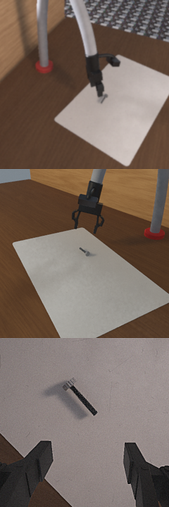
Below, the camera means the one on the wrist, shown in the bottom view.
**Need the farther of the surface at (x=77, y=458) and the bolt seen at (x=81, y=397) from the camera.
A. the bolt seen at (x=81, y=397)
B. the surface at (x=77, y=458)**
B

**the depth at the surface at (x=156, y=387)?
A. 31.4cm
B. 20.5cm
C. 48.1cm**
B

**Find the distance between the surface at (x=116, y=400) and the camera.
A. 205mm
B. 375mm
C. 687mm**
A

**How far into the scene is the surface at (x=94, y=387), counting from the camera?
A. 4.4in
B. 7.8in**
B

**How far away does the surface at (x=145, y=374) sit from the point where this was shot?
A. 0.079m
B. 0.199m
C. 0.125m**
B

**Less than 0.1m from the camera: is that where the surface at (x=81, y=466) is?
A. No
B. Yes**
A

